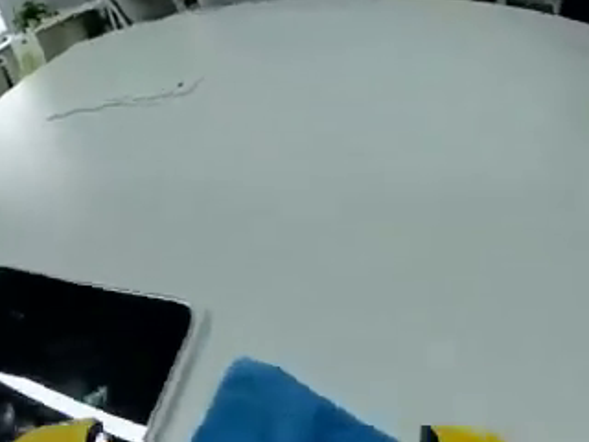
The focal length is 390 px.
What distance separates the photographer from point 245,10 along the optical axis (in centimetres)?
91.4

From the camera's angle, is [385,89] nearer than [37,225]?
No

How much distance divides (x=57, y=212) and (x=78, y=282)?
125 millimetres

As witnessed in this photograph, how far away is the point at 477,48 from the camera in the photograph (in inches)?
21.04

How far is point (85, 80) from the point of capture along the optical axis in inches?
27.07

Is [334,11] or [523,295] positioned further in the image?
[334,11]

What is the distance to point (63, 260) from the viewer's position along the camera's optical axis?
0.276m

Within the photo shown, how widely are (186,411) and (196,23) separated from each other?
3.158 ft

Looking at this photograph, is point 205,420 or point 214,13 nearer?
point 205,420

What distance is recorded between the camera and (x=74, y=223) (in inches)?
12.33

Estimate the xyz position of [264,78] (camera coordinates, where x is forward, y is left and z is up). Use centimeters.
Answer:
(49.5, 3.6, 19.2)

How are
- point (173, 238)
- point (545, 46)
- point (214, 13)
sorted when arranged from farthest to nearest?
point (214, 13)
point (545, 46)
point (173, 238)

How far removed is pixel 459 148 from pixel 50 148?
50.3cm

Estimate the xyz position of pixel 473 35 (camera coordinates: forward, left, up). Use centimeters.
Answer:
(58.5, -32.8, 33.2)

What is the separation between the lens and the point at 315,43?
592 millimetres

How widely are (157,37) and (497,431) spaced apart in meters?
0.989

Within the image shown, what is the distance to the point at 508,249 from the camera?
23.5 cm

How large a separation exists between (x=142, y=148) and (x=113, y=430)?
1.016 ft

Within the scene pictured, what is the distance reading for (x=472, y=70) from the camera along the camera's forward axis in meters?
0.464

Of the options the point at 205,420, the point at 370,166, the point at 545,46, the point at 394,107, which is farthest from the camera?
the point at 545,46

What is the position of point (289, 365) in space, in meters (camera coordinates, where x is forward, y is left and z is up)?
(0.193, 0.001, -0.075)

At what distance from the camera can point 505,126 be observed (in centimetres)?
35.2

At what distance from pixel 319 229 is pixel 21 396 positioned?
0.229 meters
